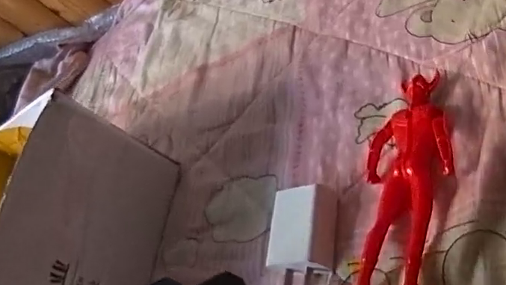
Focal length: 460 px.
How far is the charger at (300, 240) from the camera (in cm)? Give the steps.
Actual size ≈ 3.4 cm
Endpoints: (269, 239), (334, 243)
Apparent size = sqrt((334 - 269)^2 + (243 - 239)^2) = 65 px
Depth = focal length * actual size / apparent size = 460 * 3.4 / 65 = 24.1 cm
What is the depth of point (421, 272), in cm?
19.6
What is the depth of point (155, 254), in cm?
32.2
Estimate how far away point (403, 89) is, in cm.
24.9
